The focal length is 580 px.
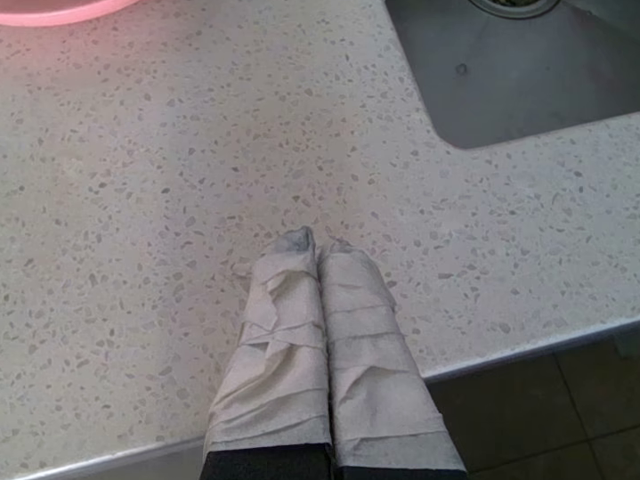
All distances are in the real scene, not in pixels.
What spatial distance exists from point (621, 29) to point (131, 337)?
29.3 cm

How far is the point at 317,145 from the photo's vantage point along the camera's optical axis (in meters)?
0.281

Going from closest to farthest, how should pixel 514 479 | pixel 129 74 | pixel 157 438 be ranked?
pixel 157 438 → pixel 129 74 → pixel 514 479

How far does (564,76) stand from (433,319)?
149 mm

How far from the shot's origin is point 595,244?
281 millimetres

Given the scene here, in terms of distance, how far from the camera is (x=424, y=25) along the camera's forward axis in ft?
1.036

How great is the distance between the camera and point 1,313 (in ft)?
0.759

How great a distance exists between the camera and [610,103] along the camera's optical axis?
12.28 inches

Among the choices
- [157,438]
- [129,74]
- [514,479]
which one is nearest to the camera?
[157,438]

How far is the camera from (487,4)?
0.325 metres

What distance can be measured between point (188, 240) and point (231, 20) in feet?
0.393

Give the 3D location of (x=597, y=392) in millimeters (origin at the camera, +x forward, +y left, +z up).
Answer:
(1145, -516, -288)

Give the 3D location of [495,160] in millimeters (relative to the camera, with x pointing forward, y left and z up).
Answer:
(290, -81, 37)

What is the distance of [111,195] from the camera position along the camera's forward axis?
258mm

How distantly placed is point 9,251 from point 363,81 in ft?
0.604

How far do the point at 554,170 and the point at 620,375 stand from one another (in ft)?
3.364

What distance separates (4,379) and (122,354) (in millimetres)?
48

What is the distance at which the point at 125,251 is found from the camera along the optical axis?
9.80 inches

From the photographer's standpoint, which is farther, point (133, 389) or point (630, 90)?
point (630, 90)

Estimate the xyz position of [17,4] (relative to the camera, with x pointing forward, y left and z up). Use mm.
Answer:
(272, 145, 112)

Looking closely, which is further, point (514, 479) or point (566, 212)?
point (514, 479)

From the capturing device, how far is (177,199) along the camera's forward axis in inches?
10.30
